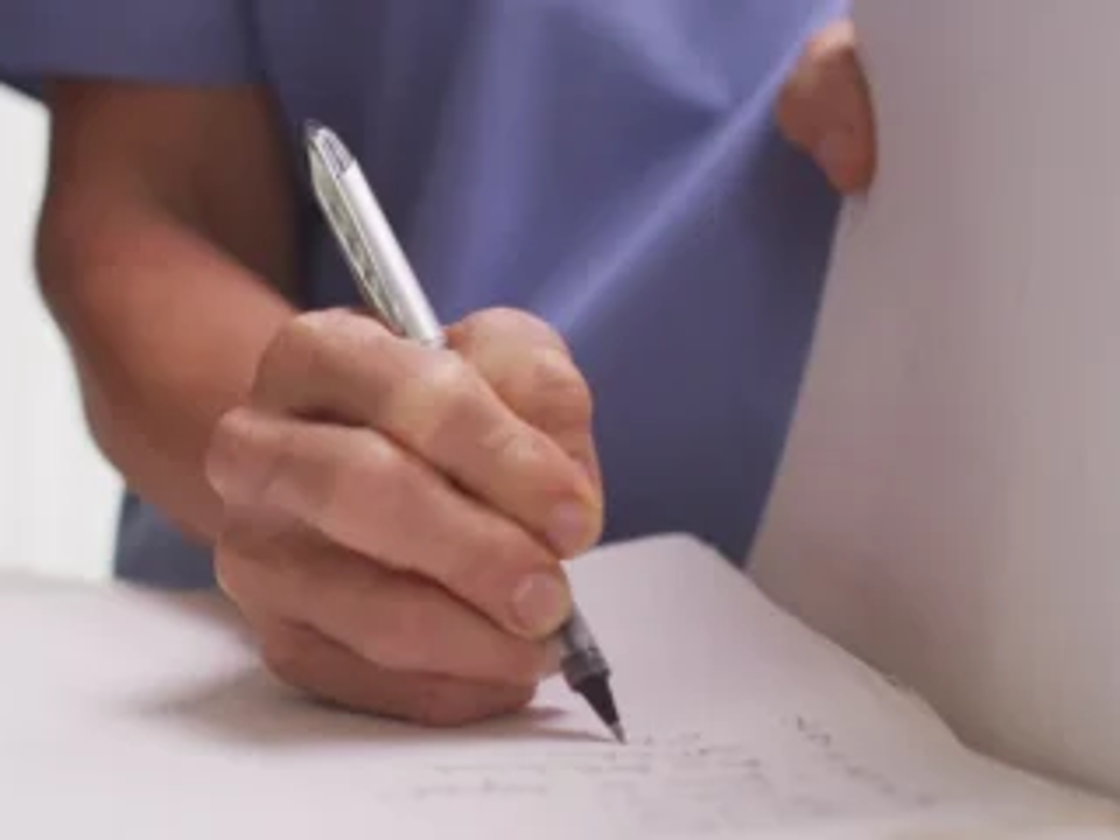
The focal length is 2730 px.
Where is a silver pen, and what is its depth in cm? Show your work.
Pixel: (425, 327)
Edges: (306, 124), (621, 740)
Apparent span = √((621 − 306)² + (740 − 124)²) = 692 px
Real span ≈ 13.0 cm
Distance = focal length × real span / apparent span = 2730 × 13.0 / 692 = 51.3 cm
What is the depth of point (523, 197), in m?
0.715
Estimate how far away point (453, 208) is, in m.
0.717
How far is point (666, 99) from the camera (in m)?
0.698
